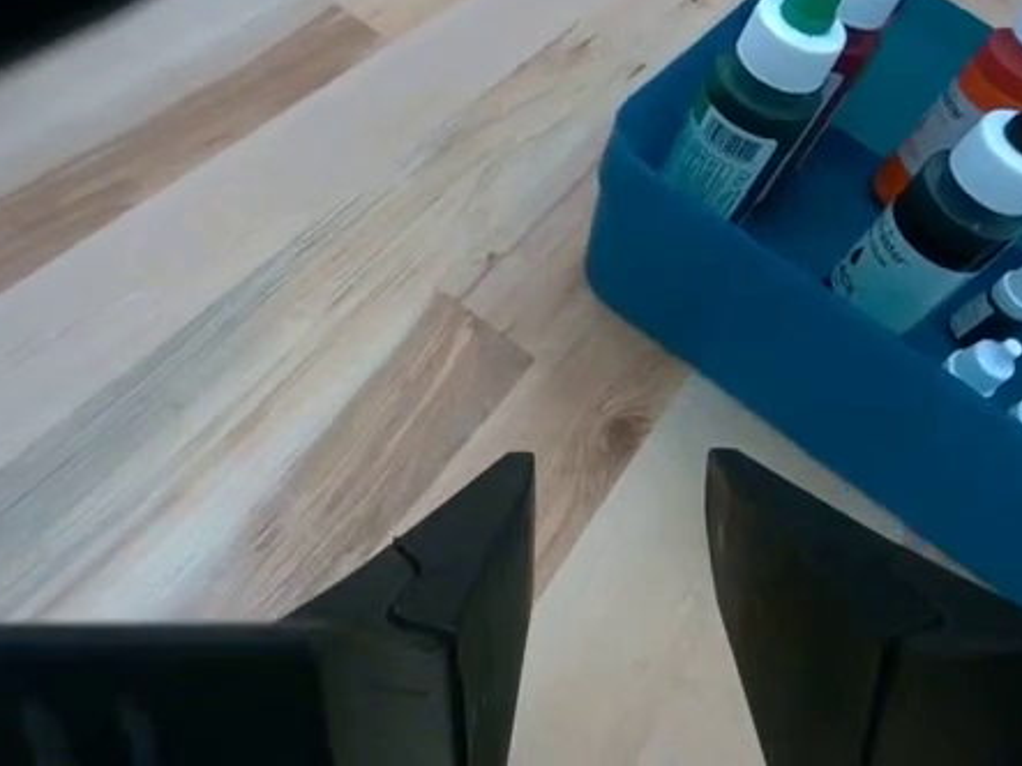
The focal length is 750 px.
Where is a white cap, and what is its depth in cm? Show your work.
Pixel: (787, 58)
Edge pixels: (748, 23), (831, 68)
Apparent size = sqrt((831 - 748)^2 + (68 - 23)^2) = 94 px
True size ≈ 2.7 cm
Distance from the camera = focal length * true size / apparent size = 750 * 2.7 / 94 = 21.5 cm
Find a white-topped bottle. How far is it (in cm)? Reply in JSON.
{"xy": [1018, 296], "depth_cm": 27.6}
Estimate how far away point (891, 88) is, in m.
0.341
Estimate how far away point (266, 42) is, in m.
0.293
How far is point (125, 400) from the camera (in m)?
0.209
